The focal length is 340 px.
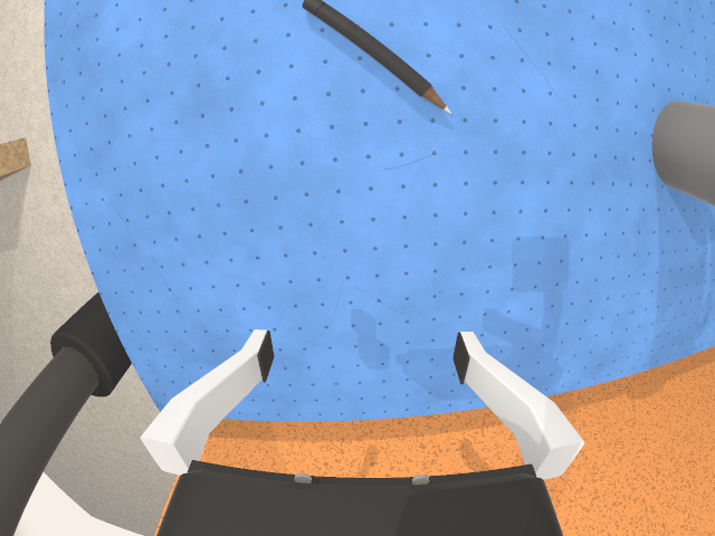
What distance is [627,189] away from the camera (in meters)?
0.205

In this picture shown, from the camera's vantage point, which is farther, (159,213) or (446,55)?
(159,213)

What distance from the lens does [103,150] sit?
195 millimetres

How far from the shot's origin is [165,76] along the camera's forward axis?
0.579ft

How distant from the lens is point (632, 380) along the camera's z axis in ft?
1.263

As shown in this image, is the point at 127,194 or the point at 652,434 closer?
the point at 127,194

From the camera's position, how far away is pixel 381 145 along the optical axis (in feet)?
0.656

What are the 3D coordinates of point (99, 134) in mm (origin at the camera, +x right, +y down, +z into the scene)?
(-190, -98, 190)

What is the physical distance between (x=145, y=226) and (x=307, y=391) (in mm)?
194

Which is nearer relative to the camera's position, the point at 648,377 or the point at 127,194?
the point at 127,194

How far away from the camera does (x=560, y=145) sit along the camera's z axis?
19.5 centimetres

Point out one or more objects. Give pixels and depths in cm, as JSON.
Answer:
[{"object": "pen", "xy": [374, 49], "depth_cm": 16.5}]

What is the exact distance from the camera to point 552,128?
0.624 ft

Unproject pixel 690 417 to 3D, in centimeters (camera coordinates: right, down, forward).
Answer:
(47.4, 21.2, 28.9)

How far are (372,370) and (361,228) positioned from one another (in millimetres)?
124

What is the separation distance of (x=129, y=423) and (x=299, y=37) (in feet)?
7.932

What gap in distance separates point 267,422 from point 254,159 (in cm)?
35.3

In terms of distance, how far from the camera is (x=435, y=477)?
0.092 m
